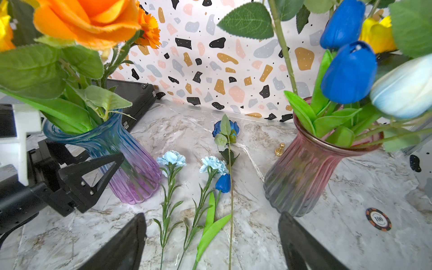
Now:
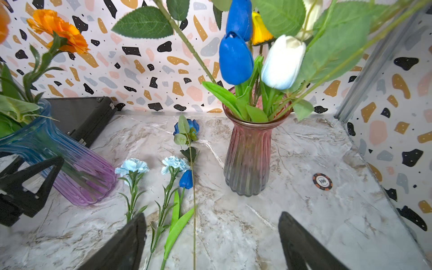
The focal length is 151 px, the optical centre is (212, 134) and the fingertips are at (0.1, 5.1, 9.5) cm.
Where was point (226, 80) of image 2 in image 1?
[330, 96]
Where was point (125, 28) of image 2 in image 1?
[231, 25]
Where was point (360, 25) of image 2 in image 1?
out of view
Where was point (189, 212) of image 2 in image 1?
[225, 218]
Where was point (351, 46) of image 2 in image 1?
out of view
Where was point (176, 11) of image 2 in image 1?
[280, 10]
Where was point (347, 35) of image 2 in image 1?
out of view
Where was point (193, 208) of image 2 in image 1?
[230, 215]
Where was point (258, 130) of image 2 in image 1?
[332, 154]
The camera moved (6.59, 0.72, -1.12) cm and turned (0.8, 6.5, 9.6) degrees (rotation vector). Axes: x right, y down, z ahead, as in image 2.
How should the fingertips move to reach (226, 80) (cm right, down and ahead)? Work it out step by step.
Match in image 1: (330, 96)
Lens distortion: small
Corrected for the turn = (330, 96) rotated by (-0.8, -6.5, -9.6) degrees = (297, 85)
Disparity in x = 297 - 226 = 71 px
Pixels from centre = 297 - 212 = 85 px
Depth = (focal length × move right - pixels from centre × move ahead) / disparity = (151 × 6.59 - 85 × (-1.12)) / 71 = (995.09 - (-95.2)) / 71 = 1090.29 / 71 = 15.4 cm
Right of the camera ≈ 1.4 cm
Down from the camera ≈ -5.1 cm
Offset = (right, down, depth) - fingertips = (1.4, -5.1, 15.4) - (0.1, 5.1, 9.5) = (1.3, -10.2, 5.9) cm
Would the fingertips close on that exact spot? no
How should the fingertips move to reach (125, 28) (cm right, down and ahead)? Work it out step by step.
Match in image 1: (231, 25)
Lens distortion: small
Corrected for the turn = (231, 25) rotated by (-0.8, -6.5, -9.6) degrees = (196, 28)
Disparity in x = 196 - 125 = 71 px
Pixels from centre = 196 - 212 = -16 px
Depth = (focal length × move right - pixels from centre × move ahead) / disparity = (151 × 6.59 - (-16) × (-1.12)) / 71 = (995.09 - 17.92) / 71 = 977.17 / 71 = 13.8 cm
Right of the camera ≈ -8.0 cm
Down from the camera ≈ -9.0 cm
Offset = (right, down, depth) - fingertips = (-8.0, -9.0, 13.8) - (0.1, 5.1, 9.5) = (-8.1, -14.1, 4.3) cm
Would the fingertips close on that exact spot? no
